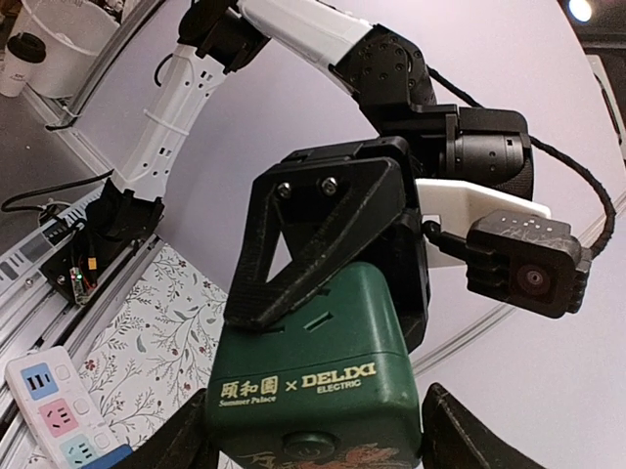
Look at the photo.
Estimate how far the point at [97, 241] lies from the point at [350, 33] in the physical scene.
39.6 centimetres
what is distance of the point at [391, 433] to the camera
6.8 centimetres
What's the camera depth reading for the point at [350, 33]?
23.4 centimetres
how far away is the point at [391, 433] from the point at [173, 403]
42.3 centimetres
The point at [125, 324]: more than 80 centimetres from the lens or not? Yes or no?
no
